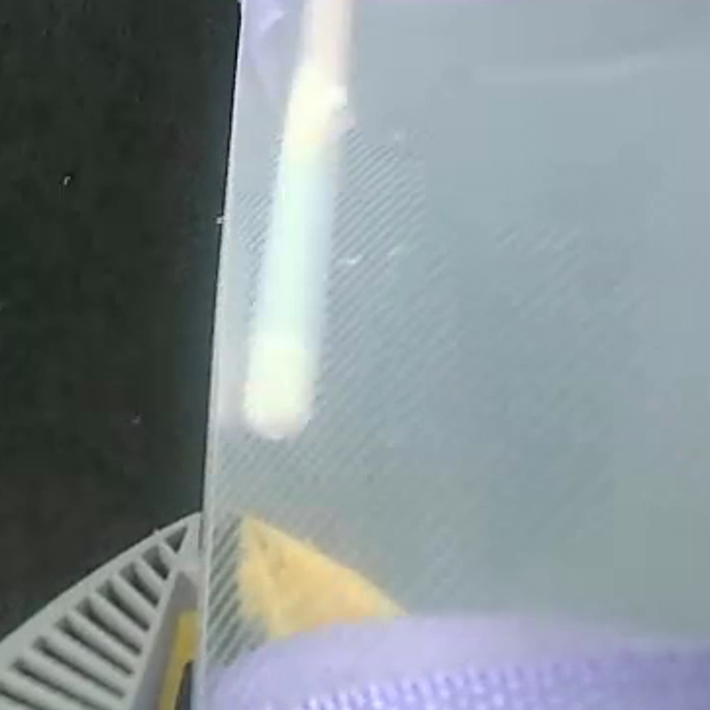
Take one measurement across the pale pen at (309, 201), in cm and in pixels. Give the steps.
True size ≈ 1.3 cm
Edges: (273, 197), (334, 204)
Size in the image = √((334 - 273)² + (204 - 197)²) = 61 px
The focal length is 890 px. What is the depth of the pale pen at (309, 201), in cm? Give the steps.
Distance = focal length × true size / size in the image = 890 × 1.3 / 61 = 19.0 cm
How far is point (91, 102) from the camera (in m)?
0.231
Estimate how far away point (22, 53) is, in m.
0.229
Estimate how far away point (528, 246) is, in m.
0.189
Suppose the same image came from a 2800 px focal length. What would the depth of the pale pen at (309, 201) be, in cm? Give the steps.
Distance = focal length × true size / size in the image = 2800 × 1.3 / 61 = 59.7 cm
